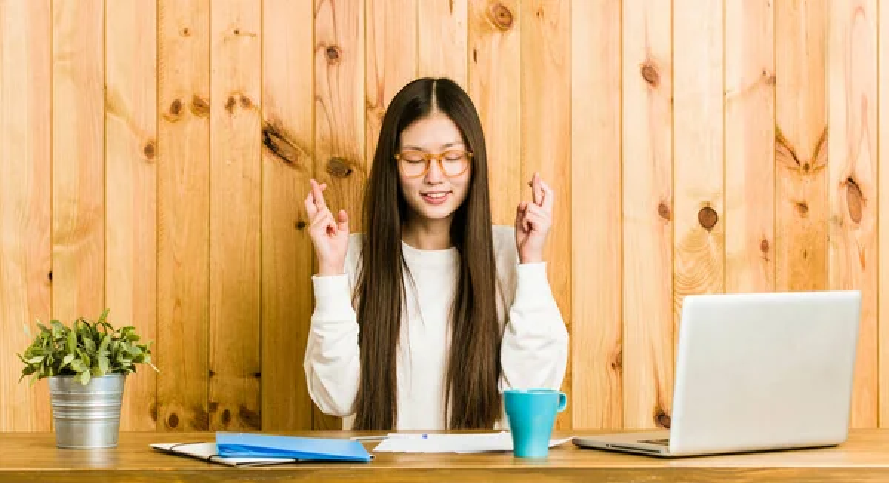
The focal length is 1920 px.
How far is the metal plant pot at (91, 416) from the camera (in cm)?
238.3
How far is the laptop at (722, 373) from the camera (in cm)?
228.1
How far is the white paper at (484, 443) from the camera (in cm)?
240.5
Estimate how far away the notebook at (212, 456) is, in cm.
228.7
